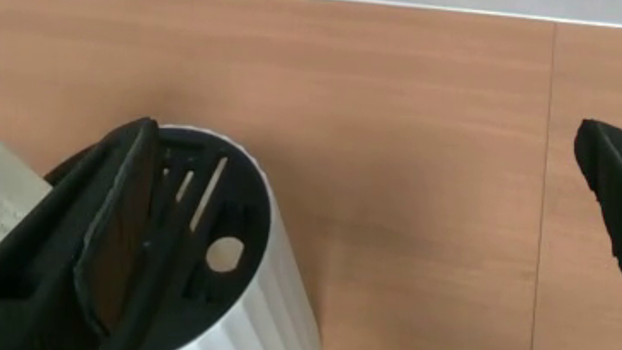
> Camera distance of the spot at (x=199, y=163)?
Maybe 31.3 centimeters.
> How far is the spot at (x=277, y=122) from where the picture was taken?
I'd say 59.2 centimeters.
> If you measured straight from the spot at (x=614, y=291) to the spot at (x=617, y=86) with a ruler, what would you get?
About 23.9 centimeters.
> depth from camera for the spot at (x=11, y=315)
Roughly 7.3 centimeters.
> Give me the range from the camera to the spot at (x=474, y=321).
Around 42.7 centimeters.
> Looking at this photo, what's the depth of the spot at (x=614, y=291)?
I'd say 42.5 centimeters.
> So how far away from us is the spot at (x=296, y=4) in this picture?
73.0 centimeters or so.
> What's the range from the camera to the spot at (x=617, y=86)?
Approximately 55.7 centimeters.
